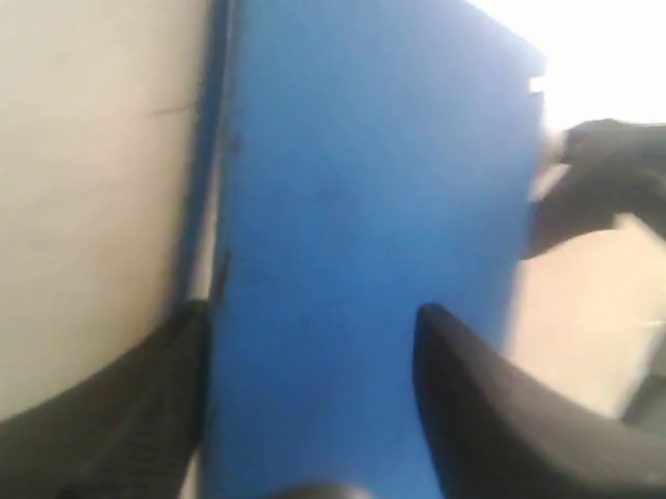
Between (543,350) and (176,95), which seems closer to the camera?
(176,95)

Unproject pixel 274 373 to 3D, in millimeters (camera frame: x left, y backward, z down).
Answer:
(13, -117, 34)

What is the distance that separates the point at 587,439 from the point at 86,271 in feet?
0.358

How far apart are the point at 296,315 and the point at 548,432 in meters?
0.064

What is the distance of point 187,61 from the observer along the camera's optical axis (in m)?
0.136

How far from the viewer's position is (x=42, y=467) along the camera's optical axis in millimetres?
52

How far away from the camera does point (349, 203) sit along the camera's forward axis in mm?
127

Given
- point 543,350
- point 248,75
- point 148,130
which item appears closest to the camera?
point 248,75

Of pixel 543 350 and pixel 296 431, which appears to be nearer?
pixel 296 431

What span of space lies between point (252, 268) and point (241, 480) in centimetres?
4.8

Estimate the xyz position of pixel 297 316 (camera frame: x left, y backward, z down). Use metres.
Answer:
(0.008, -0.120, 0.021)

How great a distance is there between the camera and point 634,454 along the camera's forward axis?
0.061 m

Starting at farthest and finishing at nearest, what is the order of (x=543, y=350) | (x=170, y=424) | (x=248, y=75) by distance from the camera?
(x=543, y=350), (x=248, y=75), (x=170, y=424)

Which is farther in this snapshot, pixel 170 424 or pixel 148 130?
pixel 148 130

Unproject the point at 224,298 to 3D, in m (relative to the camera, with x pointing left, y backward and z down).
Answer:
(0.023, -0.108, 0.015)

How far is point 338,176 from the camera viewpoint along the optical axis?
4.89 inches

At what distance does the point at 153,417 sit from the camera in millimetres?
75

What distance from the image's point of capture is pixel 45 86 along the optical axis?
11.4cm

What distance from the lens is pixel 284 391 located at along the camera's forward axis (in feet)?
0.390

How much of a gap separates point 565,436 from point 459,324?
0.042 metres

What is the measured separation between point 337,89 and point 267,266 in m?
0.045

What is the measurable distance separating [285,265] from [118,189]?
0.154 feet

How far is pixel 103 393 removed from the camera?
0.074 meters
